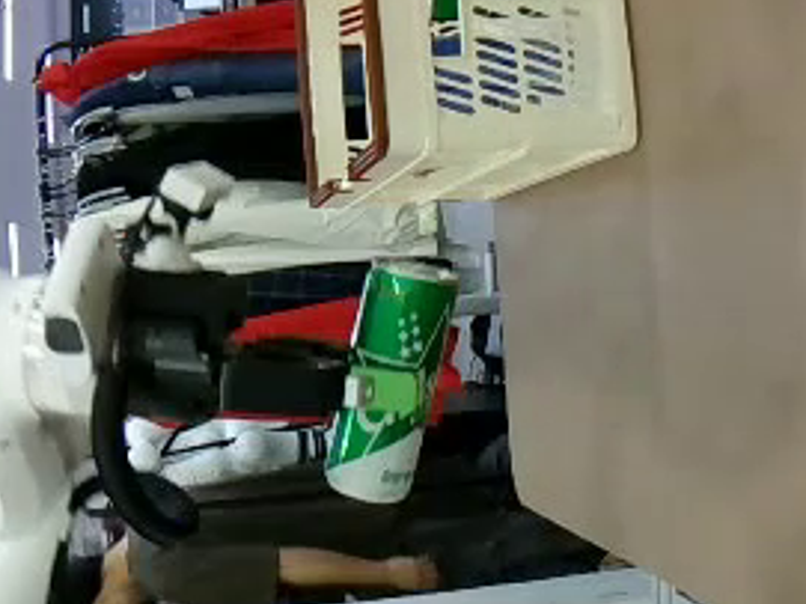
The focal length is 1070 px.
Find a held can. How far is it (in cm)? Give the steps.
Position in the image: (394, 379)
Edges: (349, 372), (436, 391)
Size in the image = √((436 − 349)² + (391 − 372)²) = 89 px
True size ≈ 5.1 cm
Distance = focal length × true size / size in the image = 1070 × 5.1 / 89 = 61.3 cm
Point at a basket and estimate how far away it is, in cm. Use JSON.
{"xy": [486, 25], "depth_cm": 75.2}
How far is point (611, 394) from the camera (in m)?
0.901
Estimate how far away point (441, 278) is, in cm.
58.8
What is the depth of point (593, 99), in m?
0.778
